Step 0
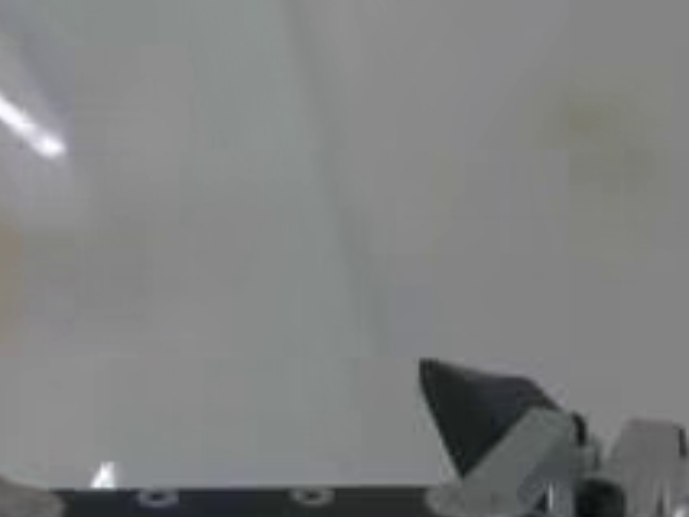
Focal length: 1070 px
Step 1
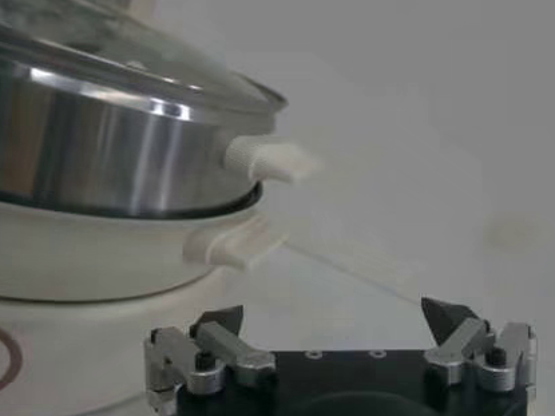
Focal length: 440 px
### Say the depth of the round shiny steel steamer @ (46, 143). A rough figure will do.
Estimated at 0.21 m.

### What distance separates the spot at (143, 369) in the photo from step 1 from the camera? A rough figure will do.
0.31 m from the camera.

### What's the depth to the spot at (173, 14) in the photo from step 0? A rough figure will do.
0.48 m.

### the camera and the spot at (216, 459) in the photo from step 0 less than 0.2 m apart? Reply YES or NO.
NO

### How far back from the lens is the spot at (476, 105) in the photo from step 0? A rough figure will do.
I'd say 0.52 m.

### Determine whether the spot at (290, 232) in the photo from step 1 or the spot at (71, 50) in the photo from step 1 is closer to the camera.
The spot at (71, 50) in the photo from step 1 is the nearer one.

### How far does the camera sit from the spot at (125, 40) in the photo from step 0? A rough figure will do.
Somewhere near 0.46 m.

